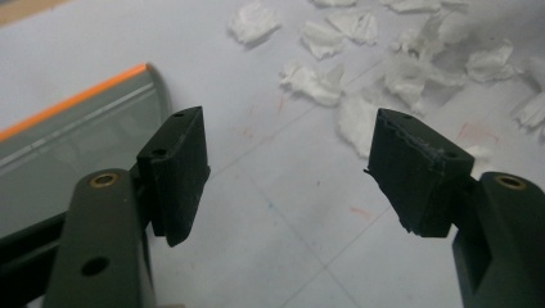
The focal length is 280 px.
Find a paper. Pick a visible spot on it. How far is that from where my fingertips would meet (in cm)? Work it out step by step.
Where the fingertips would meet: at (284, 142), depth ≈ 10.8 cm
Paper: at (307, 81), depth ≈ 23.8 cm
Ahead = object depth − fingertip depth = 23.8 − 10.8 = 13.0 cm
Right of the fingertips ≈ 2.5 cm
Down from the fingertips ≈ -5.7 cm
Straight-line distance = √(ahead² + right² + down²) = √(13.0² + 2.5² + (-5.7)²) = 14.4 cm
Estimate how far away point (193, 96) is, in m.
0.24
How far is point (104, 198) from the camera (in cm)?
6.9
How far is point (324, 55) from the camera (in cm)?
25.1
